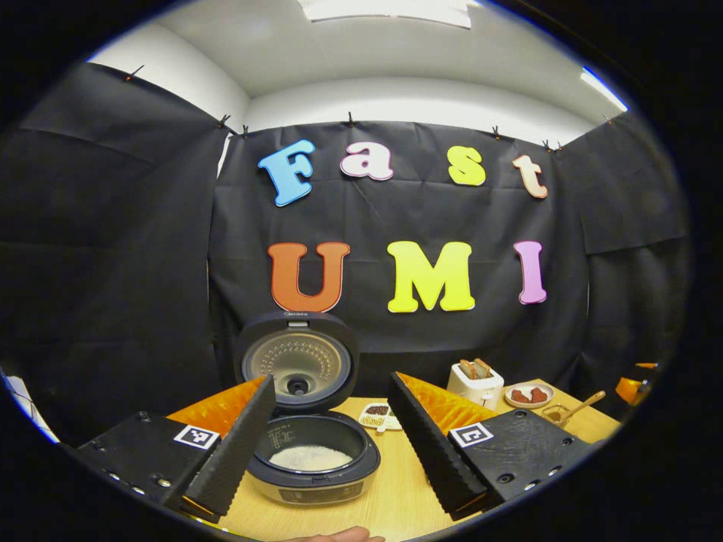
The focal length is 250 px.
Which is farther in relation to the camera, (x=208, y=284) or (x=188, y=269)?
(x=208, y=284)

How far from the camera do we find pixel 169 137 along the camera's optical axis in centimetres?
61.5

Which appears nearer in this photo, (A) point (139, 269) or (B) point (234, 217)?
(A) point (139, 269)

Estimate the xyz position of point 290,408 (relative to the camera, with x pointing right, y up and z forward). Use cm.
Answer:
(-12.1, -27.9, 34.9)

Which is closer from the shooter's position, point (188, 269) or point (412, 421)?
point (412, 421)

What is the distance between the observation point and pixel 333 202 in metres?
0.96

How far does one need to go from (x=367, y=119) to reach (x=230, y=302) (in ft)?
4.16

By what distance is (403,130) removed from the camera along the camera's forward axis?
3.391 feet

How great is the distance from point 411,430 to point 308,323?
10.91 inches

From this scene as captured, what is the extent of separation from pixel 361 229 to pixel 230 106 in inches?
51.45

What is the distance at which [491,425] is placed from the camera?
67 mm

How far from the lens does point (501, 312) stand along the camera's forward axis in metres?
0.83

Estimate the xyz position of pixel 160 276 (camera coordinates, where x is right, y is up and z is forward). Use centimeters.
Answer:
(-71.6, -2.1, 64.0)

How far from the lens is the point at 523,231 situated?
0.90 metres

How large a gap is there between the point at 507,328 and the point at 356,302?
0.63 meters

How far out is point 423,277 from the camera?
882 millimetres

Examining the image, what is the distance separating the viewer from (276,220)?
0.96 meters
